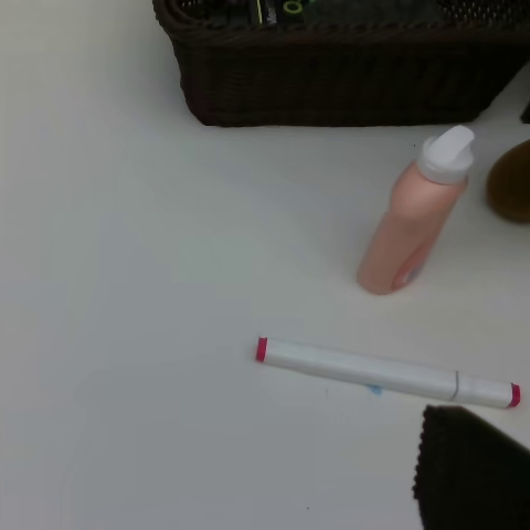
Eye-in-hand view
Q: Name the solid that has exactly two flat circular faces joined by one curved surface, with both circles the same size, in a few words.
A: a cylinder
Q: Say the depth of the marker at [384, 372]. Give it in inches.
A: 16.1
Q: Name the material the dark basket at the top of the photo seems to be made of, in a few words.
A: woven wicker or plastic
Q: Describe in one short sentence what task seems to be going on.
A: A gripper seems to be reaching toward items on a table, perhaps to pick one up.
Q: Should the hand be moved left or right to match up with the marker at [384, 372]?
A: right
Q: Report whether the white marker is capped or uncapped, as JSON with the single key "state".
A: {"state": "capped"}
